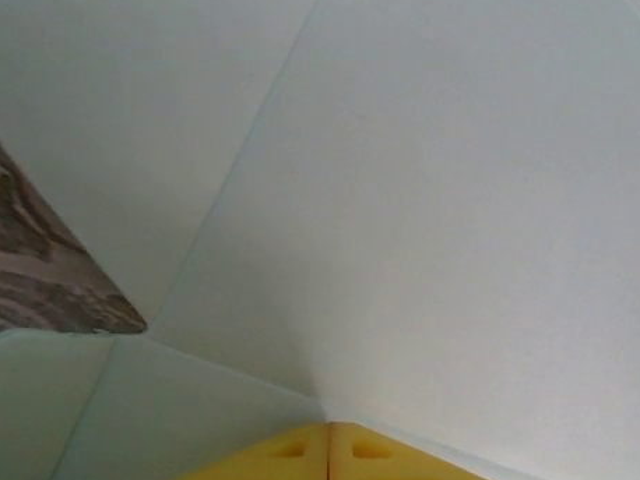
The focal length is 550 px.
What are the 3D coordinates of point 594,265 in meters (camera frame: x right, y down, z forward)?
(0.064, 0.006, 0.127)

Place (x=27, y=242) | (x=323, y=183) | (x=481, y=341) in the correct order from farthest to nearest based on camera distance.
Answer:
(x=481, y=341)
(x=323, y=183)
(x=27, y=242)

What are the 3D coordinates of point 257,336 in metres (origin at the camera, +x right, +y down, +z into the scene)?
(-0.010, 0.016, 0.088)

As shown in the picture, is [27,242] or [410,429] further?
[410,429]

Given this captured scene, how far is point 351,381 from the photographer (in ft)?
0.32

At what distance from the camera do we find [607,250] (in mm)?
129

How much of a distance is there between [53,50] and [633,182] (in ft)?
0.41

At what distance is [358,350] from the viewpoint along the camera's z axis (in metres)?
0.10

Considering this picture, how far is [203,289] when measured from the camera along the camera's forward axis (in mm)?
83

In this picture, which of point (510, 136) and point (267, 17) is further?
point (510, 136)

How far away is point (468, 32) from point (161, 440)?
8.9 centimetres

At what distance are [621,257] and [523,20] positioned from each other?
0.203 ft

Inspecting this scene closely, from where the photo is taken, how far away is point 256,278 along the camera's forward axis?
0.286 ft

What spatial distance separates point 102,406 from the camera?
0.08 meters

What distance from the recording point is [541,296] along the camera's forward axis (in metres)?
0.12

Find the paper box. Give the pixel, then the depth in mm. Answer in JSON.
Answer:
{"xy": [450, 193], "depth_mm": 105}

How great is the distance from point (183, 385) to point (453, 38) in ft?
0.25

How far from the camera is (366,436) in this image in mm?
82
